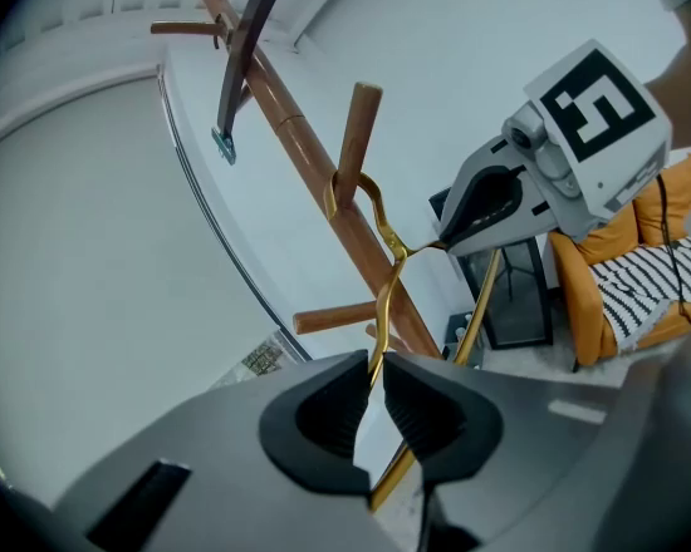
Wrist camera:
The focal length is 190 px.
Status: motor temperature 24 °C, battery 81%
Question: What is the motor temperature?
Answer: The motor temperature is 24 °C.

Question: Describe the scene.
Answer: A wooden rack with pegs stands tilted in view, with a gold hanger-like item hooked on one peg. Dark gripper jaws are at the bottom, and a second pale gripper with a black-and-white square marker reaches in from the right. Behind it are pale walls and an orange sofa with a striped cloth on it.

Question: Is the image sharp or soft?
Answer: Soft

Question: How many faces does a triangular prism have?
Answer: Five faces

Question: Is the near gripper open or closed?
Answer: Nearly closed

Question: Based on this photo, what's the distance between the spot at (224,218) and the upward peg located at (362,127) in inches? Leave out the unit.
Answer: 32

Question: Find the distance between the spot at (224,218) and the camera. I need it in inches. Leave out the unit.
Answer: 28

